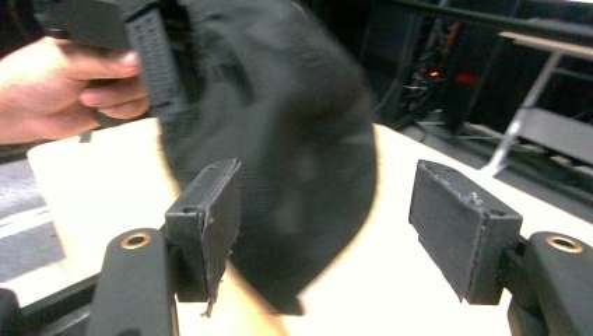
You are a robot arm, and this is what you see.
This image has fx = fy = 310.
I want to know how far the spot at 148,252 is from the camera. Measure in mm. In this image, the depth of the spot at 148,252 is roughly 60 millimeters.
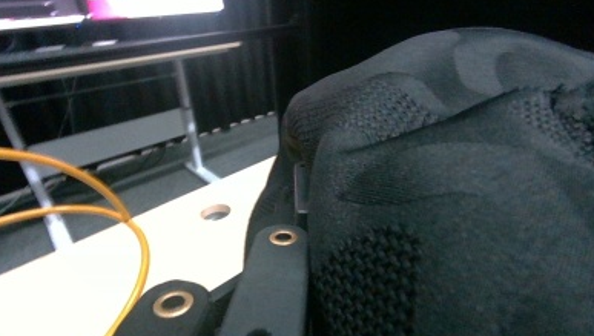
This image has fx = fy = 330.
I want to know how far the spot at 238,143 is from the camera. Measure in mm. In this image, the depth of the spot at 238,143 is roughly 2382 millimeters.
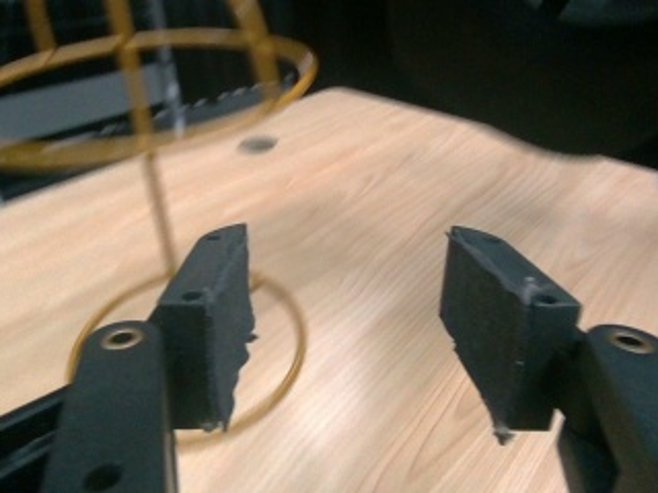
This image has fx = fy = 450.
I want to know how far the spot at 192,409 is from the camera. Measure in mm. In this image, the depth of the spot at 192,409 is roughly 77 millimeters.
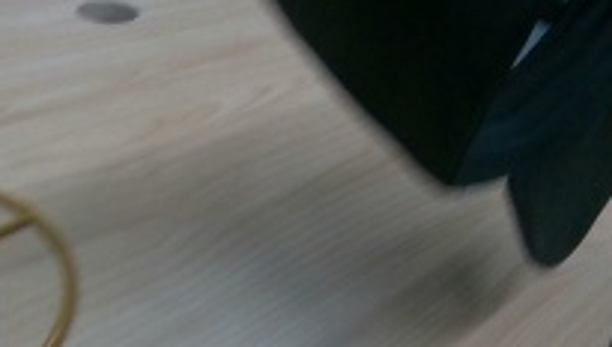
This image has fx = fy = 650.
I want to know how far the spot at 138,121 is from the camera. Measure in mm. In this image, the depth of the spot at 138,121 is roughly 401 millimeters.
